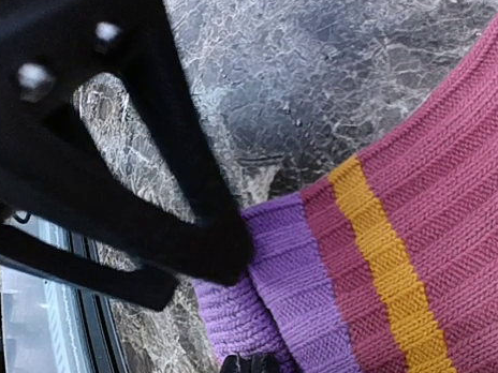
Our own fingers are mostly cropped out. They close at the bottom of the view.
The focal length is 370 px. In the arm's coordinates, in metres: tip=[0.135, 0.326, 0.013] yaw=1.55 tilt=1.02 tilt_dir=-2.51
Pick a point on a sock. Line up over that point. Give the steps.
Sock: pixel (424, 283)
Spot straight below the gripper: (250, 371)
Offset right in the picture ≈ 0.049 m
Offset up in the picture ≈ 0.022 m
Picture right, in the arm's axes = (cos(yaw), sin(yaw)) = (cos(1.55), sin(1.55)) = (0.021, 1.000)
Picture up, in the arm's axes = (-sin(yaw), cos(yaw)) = (-1.000, 0.021)
Move = offset right × picture right + offset up × picture up = 0.049 × (0.021, 1.000) + 0.022 × (-1.000, 0.021) = (-0.021, 0.049) m
Target = tip + move = (0.135, 0.326) + (-0.021, 0.049) = (0.114, 0.375) m
Distance to move = √((-0.021)² + 0.049²) = 0.053 m
Already lined up (within 0.02 m)? 0.053 ≥ 0.02, so no
